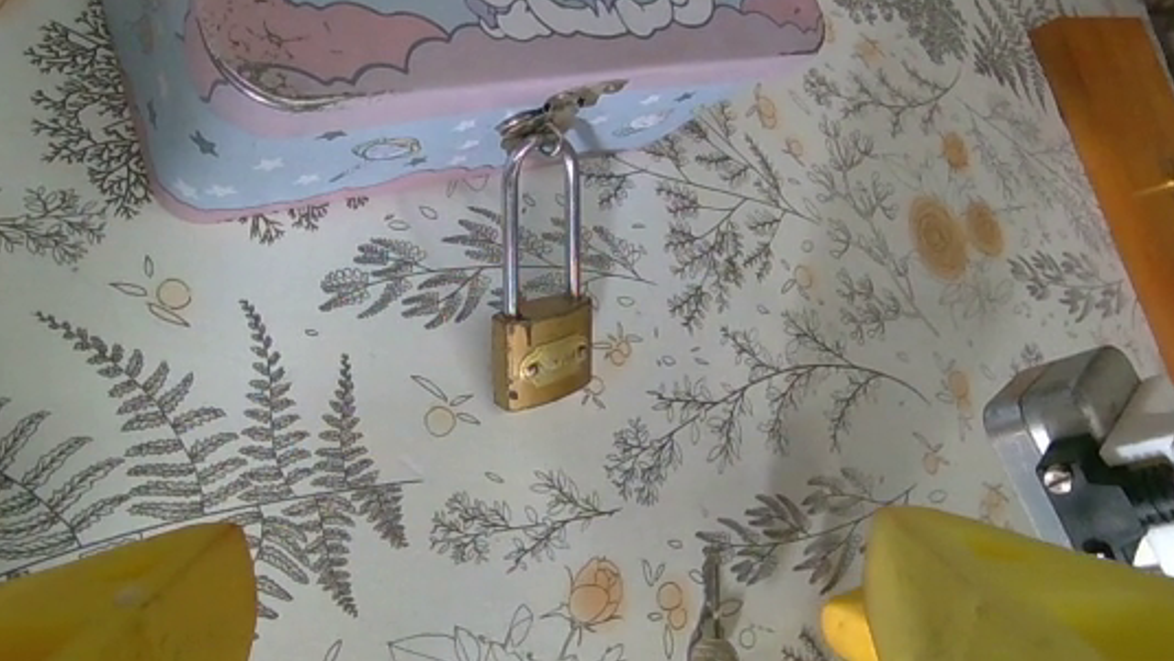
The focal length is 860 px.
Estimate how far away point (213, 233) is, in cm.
20.9
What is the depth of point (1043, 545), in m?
0.08
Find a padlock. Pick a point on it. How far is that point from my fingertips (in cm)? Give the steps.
Where the fingertips would meet: pixel (559, 558), depth ≈ 9.4 cm
Padlock: pixel (543, 337), depth ≈ 22.6 cm
Forward = object depth - fingertip depth = 22.6 - 9.4 = 13.2 cm
Right of the fingertips ≈ -0.2 cm
Down from the fingertips ≈ -1.0 cm
Straight-line distance = sqrt(forward^2 + right^2 + down^2) = sqrt(13.2^2 + (-0.2)^2 + (-1.0)^2) = 13.2 cm
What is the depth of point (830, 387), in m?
0.31
